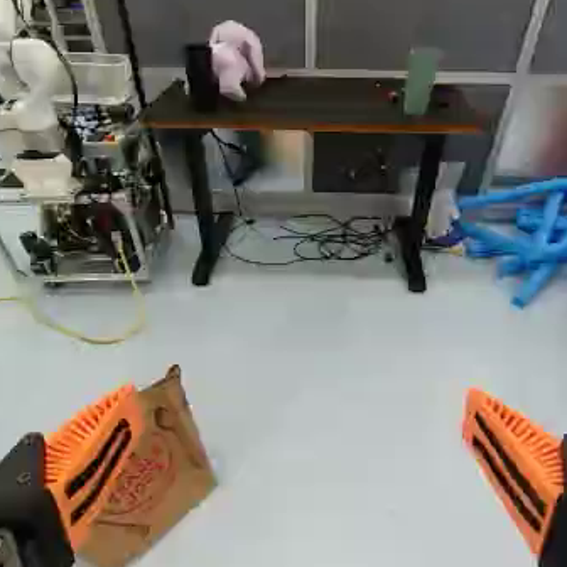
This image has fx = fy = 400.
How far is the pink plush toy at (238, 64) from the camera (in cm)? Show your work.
Real span ≈ 26.9 cm
Endpoints: (233, 22), (243, 100)
Span in pixels = √((243 − 233)² + (100 − 22)²) = 79 px
Distance from the camera = focal length × real span ÷ span in pixels = 400 × 26.9 ÷ 79 = 136.2 cm
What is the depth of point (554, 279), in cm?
166.2
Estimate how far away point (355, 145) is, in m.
1.80
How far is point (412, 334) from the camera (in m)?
1.42
